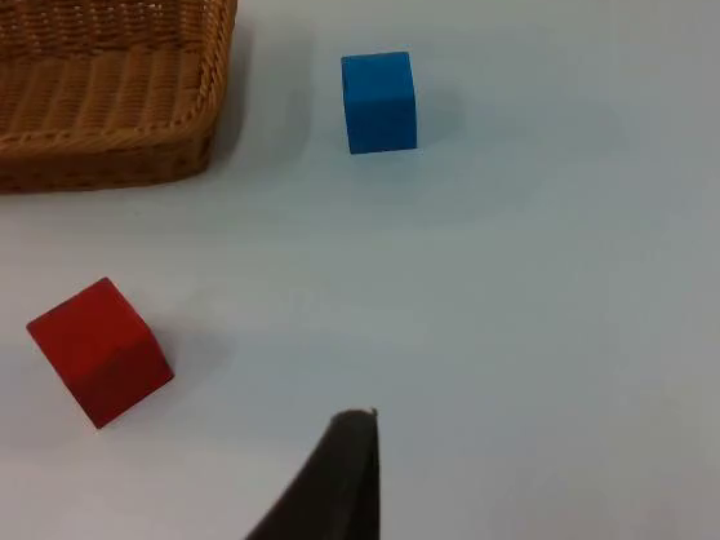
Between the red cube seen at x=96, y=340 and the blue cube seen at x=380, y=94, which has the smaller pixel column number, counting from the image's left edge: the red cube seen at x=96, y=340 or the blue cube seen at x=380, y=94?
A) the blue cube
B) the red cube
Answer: B) the red cube
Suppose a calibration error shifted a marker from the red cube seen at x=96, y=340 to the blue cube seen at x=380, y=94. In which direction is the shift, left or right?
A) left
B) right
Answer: B) right
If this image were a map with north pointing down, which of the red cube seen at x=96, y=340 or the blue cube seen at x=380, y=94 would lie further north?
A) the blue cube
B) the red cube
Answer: B) the red cube
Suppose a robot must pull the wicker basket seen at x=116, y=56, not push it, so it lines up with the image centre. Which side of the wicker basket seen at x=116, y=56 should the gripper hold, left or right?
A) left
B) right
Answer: B) right
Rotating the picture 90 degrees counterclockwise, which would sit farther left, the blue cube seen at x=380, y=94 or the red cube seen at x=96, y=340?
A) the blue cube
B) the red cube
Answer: A) the blue cube
